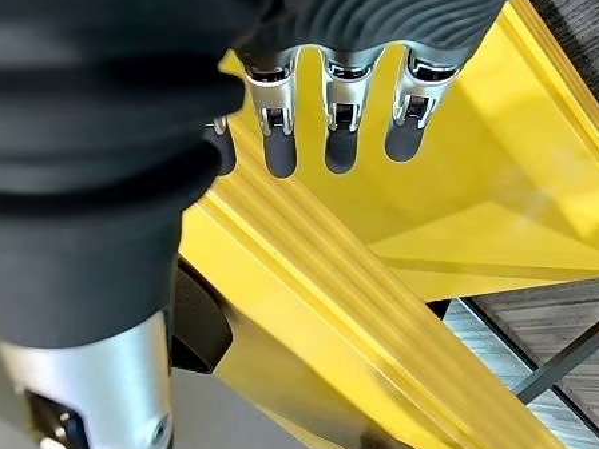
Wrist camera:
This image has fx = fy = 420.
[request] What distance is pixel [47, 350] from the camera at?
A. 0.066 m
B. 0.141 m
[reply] A. 0.066 m
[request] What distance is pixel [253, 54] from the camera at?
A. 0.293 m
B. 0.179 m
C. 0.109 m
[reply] C. 0.109 m
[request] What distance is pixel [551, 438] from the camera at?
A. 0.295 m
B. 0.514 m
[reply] A. 0.295 m
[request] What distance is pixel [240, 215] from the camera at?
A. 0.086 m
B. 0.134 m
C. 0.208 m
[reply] C. 0.208 m
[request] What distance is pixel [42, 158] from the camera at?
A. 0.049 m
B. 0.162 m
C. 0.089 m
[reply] A. 0.049 m
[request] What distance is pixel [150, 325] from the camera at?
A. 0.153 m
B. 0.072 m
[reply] B. 0.072 m
